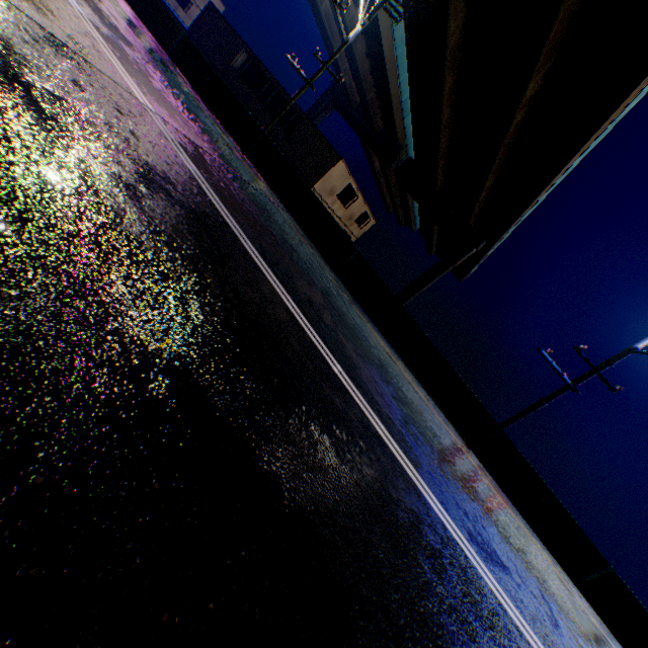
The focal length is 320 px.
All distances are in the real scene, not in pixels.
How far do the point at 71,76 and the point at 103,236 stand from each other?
12.0ft

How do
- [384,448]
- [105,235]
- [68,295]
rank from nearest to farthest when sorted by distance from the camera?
1. [68,295]
2. [105,235]
3. [384,448]

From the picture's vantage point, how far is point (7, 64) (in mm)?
3457

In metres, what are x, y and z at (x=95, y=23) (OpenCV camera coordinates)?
(-5.61, -7.38, 7.96)

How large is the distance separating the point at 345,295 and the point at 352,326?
2.97 meters

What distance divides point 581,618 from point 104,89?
631 inches

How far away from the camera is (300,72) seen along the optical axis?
1340cm

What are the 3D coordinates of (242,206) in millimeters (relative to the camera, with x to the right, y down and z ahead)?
(-1999, -2893, 7945)

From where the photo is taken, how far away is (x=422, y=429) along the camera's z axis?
7926 mm

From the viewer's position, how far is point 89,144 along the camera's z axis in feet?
12.4

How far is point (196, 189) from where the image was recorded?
5.89 meters

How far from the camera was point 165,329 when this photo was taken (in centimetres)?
274

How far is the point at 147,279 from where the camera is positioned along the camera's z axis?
2.98 meters

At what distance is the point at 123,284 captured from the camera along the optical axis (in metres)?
2.68

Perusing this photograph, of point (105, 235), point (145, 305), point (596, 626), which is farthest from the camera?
point (596, 626)

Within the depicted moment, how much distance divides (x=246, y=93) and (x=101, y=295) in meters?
30.8

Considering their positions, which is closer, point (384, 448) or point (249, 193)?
point (384, 448)

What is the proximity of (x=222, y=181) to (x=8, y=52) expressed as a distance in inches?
173

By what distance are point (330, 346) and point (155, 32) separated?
19.9 meters

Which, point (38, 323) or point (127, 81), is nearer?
point (38, 323)

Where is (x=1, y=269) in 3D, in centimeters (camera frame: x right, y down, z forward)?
(-191, -32, 192)

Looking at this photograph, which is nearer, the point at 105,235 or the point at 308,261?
the point at 105,235

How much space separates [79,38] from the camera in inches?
240
